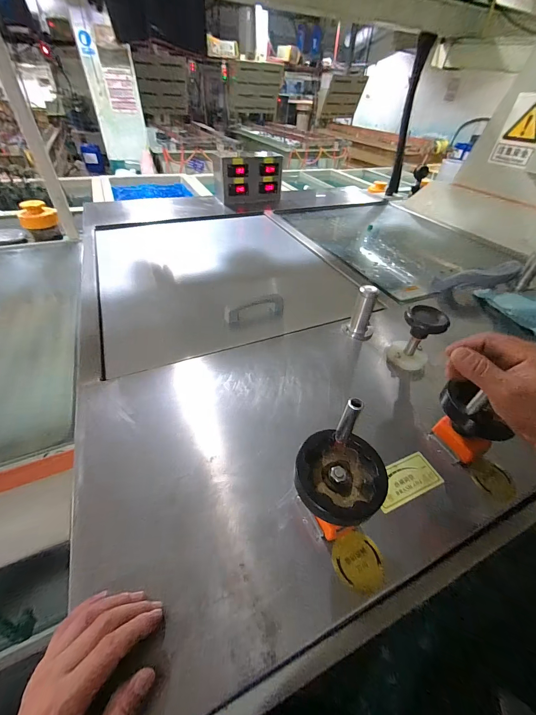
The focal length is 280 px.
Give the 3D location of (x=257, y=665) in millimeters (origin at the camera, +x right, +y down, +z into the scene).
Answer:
(-10, 290, 265)

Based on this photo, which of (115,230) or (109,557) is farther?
(115,230)

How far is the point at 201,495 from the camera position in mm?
370

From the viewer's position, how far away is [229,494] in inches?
14.61

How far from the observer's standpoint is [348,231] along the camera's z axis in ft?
3.915

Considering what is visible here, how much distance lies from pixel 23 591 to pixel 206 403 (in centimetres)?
59.4

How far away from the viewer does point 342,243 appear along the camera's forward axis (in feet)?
3.675

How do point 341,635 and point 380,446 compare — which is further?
point 380,446

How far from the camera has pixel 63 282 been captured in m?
1.020

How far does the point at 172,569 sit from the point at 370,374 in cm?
43.6

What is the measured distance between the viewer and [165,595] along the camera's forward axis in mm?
299

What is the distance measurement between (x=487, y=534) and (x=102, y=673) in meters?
0.452

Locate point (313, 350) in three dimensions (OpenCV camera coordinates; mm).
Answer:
(97, -15, 604)

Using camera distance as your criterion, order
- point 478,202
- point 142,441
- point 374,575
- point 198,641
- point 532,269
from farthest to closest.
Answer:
point 478,202 → point 532,269 → point 142,441 → point 374,575 → point 198,641

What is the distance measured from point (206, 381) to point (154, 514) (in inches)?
8.75

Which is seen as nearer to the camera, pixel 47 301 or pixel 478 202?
pixel 47 301

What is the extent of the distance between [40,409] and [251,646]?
723 mm

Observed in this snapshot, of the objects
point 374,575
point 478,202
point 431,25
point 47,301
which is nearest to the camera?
point 374,575

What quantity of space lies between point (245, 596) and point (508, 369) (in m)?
0.363

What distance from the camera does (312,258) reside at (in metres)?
0.927

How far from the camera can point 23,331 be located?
0.914 m

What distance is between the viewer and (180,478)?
0.385m

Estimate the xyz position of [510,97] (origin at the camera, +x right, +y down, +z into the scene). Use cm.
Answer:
(88.2, -94.8, 102.6)
